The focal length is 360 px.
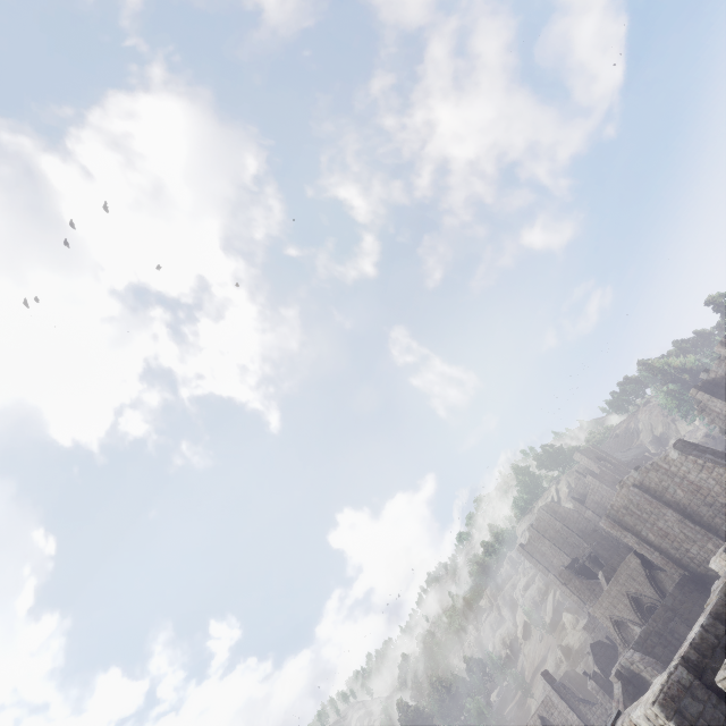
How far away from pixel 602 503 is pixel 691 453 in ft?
112

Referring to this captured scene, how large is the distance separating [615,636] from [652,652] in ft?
45.9

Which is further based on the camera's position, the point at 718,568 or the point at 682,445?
the point at 682,445

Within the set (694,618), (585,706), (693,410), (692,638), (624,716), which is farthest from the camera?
(693,410)

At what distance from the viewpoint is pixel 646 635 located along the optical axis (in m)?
25.0

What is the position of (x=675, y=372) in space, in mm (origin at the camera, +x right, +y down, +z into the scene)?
(51468, 1588, 59781)

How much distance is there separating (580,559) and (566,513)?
687 centimetres

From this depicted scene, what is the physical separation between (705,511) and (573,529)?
36.5 meters

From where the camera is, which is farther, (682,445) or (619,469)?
(619,469)

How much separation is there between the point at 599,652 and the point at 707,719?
4391cm

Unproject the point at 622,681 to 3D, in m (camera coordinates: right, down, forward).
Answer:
(16.60, 20.38, 23.25)

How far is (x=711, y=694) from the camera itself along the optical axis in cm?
840

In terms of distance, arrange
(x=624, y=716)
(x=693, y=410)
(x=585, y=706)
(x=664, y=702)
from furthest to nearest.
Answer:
1. (x=693, y=410)
2. (x=585, y=706)
3. (x=624, y=716)
4. (x=664, y=702)

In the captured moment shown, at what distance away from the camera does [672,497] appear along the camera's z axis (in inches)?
1057

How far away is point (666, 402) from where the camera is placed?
193 ft

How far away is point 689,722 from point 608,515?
2851cm

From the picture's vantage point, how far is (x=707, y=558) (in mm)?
26500

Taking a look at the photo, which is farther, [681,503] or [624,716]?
[681,503]

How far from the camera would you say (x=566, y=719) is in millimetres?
39750

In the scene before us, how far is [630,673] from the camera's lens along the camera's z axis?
23.4 m

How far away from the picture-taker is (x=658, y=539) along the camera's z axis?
95.4 ft

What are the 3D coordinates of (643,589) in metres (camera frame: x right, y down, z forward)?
(24.53, 19.77, 31.72)

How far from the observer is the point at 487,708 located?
70062mm
